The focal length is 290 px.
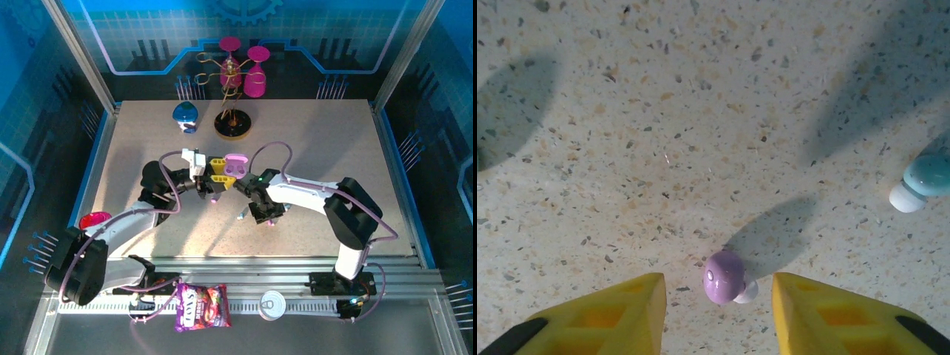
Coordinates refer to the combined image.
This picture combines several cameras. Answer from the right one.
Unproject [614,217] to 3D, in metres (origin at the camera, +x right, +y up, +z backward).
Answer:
(-0.037, -0.014, -0.107)

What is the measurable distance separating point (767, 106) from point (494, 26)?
0.08m

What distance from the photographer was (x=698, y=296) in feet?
0.41

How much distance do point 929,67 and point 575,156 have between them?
0.410 feet

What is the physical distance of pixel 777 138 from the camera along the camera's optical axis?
4.04 inches

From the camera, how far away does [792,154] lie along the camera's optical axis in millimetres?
106

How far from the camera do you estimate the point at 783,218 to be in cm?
11.6

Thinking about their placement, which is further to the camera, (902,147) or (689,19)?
(902,147)

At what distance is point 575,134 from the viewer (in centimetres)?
9.4

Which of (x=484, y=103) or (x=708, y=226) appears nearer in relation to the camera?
(x=484, y=103)

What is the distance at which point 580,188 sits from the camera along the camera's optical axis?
0.10m

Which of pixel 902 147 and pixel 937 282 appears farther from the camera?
pixel 937 282

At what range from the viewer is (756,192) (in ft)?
0.36

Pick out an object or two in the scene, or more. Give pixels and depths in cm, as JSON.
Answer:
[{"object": "table", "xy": [698, 110], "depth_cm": 9.6}, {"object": "purple earbud", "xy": [722, 277], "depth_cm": 10.5}, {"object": "pale blue earbud", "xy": [923, 177], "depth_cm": 10.4}]

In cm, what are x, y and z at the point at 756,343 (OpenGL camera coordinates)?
(2.0, -8.0, -14.2)

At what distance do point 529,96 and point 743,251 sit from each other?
94 millimetres

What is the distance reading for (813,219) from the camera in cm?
11.8

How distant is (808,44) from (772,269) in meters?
0.09
